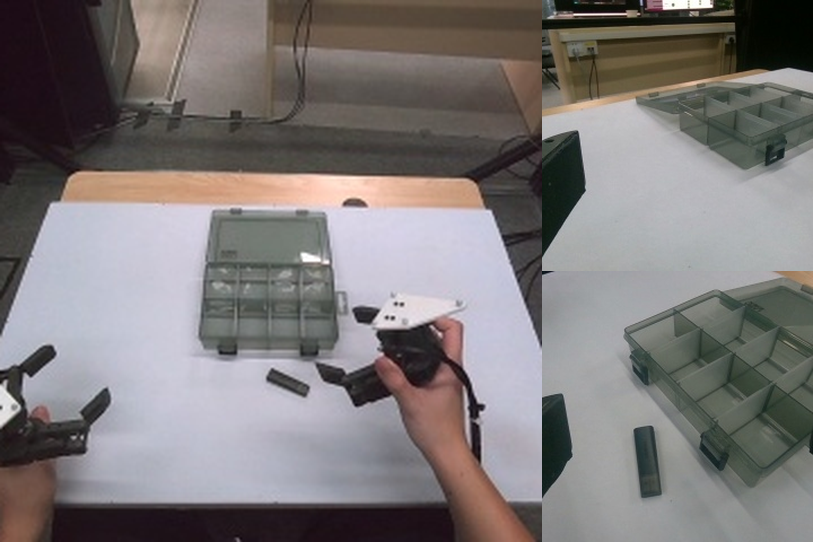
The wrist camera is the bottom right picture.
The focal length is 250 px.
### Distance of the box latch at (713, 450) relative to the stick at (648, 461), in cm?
5.4 centimetres

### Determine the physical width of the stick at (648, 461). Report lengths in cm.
1.7 centimetres

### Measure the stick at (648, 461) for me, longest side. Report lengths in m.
0.059 metres

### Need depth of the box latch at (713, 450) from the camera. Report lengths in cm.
18.6 centimetres

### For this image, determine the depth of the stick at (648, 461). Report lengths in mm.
201 millimetres

